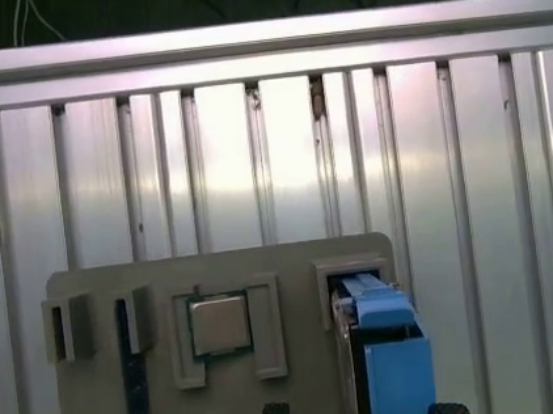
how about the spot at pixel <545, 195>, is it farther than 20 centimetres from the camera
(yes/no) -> Yes.
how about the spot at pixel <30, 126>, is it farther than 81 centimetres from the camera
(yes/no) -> No.
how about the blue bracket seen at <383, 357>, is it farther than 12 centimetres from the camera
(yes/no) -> Yes.
